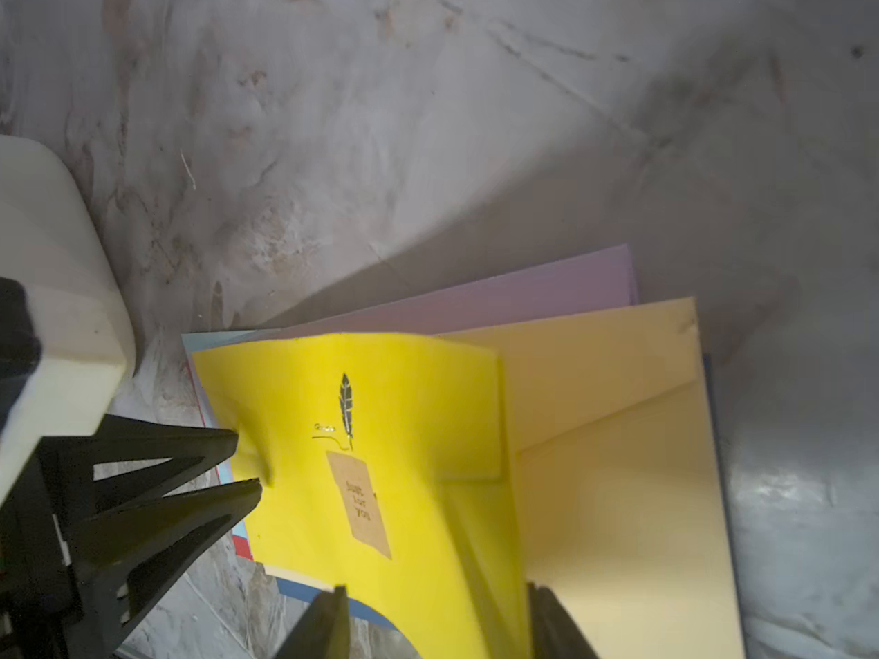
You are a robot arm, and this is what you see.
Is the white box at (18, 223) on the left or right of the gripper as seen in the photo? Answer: left
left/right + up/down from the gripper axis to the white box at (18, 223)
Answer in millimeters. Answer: left: 202 mm; up: 38 mm
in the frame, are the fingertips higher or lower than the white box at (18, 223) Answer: lower
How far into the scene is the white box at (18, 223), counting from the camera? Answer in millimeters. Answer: ~223 mm
